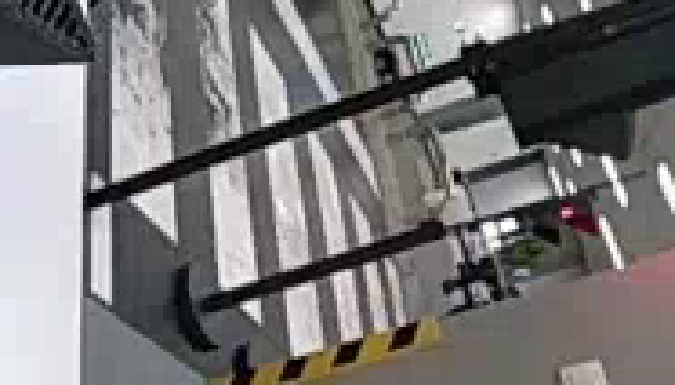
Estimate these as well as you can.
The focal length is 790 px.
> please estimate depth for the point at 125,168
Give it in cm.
264.0 cm
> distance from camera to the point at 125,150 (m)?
2.685 m
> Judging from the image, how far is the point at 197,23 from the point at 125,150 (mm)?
1410 mm
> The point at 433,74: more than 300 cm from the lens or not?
no
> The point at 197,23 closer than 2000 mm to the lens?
no
